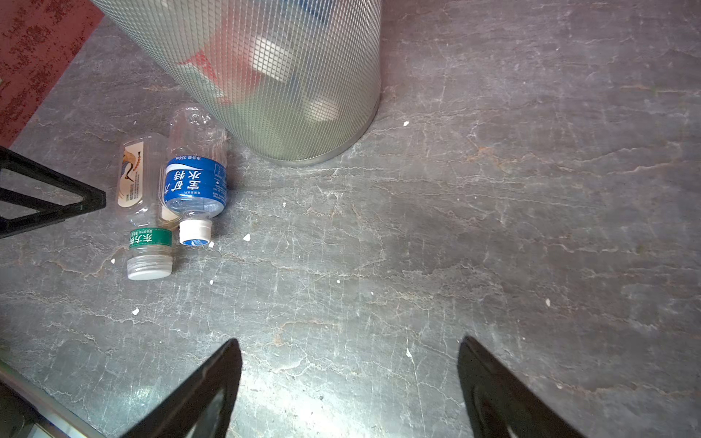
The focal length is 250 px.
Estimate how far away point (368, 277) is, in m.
0.268
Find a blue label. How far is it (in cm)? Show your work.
Pixel: (195, 177)
Edge pixels: (195, 196), (197, 156)
Span in the image = √((197 − 195)² + (196 − 156)²) = 40 px
True span ≈ 4.5 cm
Depth = focal length × true span ÷ span in the image = 250 × 4.5 ÷ 40 = 28.1 cm
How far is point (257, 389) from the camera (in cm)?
25.3
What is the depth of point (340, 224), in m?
0.291
